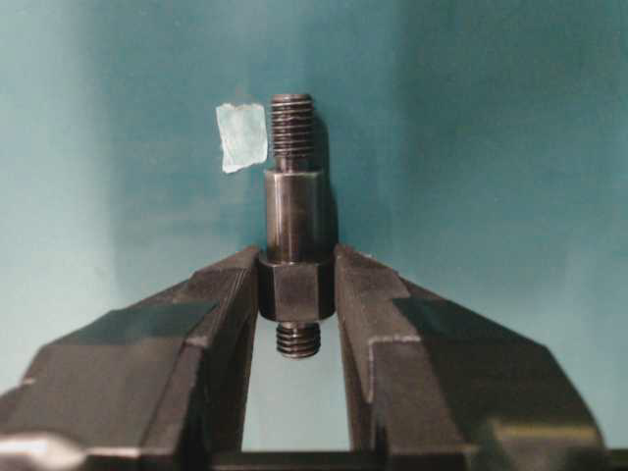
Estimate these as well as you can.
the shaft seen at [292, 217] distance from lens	155 mm
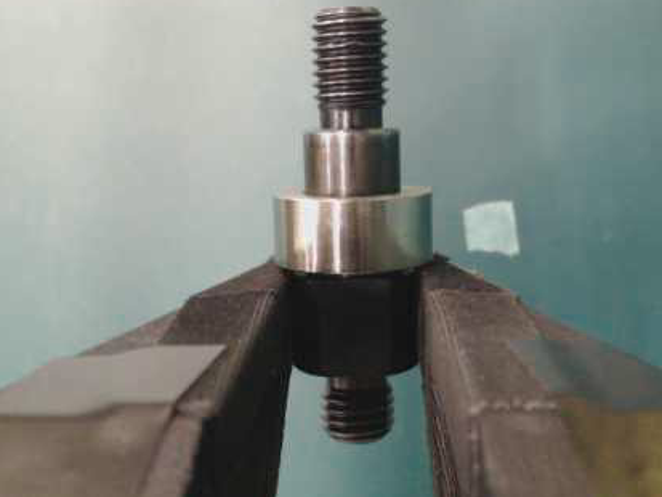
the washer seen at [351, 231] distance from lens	137 mm
